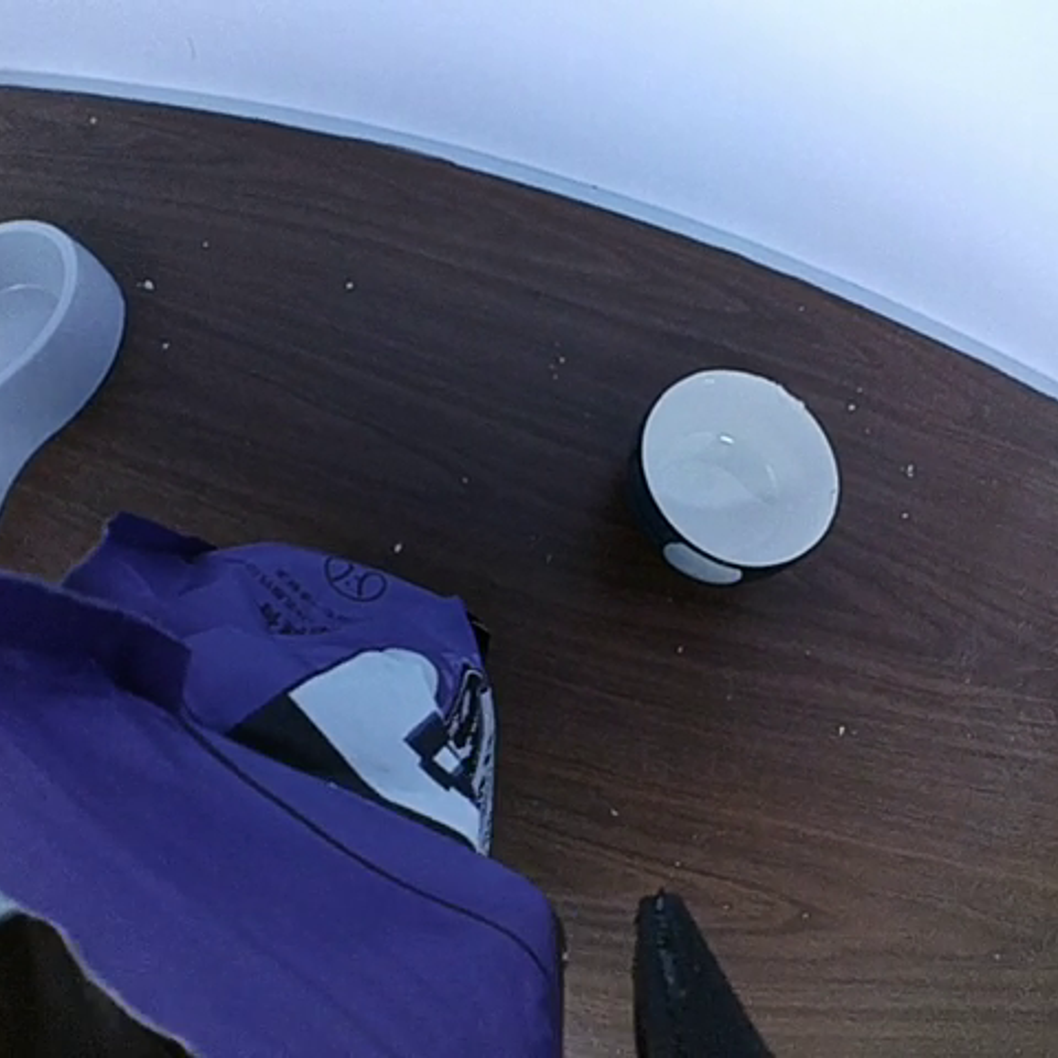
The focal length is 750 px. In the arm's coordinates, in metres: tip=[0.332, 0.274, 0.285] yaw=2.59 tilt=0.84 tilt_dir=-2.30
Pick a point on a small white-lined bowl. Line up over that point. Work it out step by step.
Small white-lined bowl: at (732, 461)
Where the gripper would land: (486, 858)
Error right in the picture ≈ 0.119 m
Error up in the picture ≈ 0.196 m
Picture right, in the arm's axes = (cos(yaw), sin(yaw)) = (cos(2.59), sin(2.59)) = (-0.852, 0.524)
Picture up, in the arm's axes = (-sin(yaw), cos(yaw)) = (-0.524, -0.852)
Move = error right × picture right + error up × picture up = 0.119 × (-0.852, 0.524) + 0.196 × (-0.524, -0.852) = (-0.204, -0.105) m
Goal = tip + move = (0.332, 0.274) + (-0.204, -0.105) = (0.128, 0.169) m
Distance to move = √((-0.204)² + (-0.105)²) = 0.229 m
Lined up already (within 0.02 m)? 0.229 ≥ 0.02, so no
